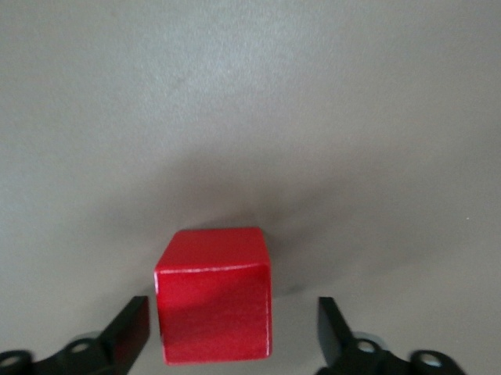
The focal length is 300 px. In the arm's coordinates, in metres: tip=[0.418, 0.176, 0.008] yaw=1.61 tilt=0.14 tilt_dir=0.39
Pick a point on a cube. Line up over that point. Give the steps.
Cube: pixel (212, 297)
Going straight down, the gripper lands at: (233, 305)
Gap right in the picture ≈ -0.007 m
Gap up in the picture ≈ 0.026 m
Picture right, in the arm's axes = (cos(yaw), sin(yaw)) = (cos(1.61), sin(1.61)) = (-0.039, 0.999)
Picture up, in the arm's axes = (-sin(yaw), cos(yaw)) = (-0.999, -0.039)
Move = gap right · picture right + gap up · picture up = -0.007 · (-0.039, 0.999) + 0.026 · (-0.999, -0.039) = (-0.026, -0.008) m
New position = tip + move = (0.418, 0.176) + (-0.026, -0.008) = (0.392, 0.168) m
Distance to move = √((-0.026)² + (-0.008)²) = 0.027 m
Already lined up (within 0.02 m)? 0.027 ≥ 0.02, so no
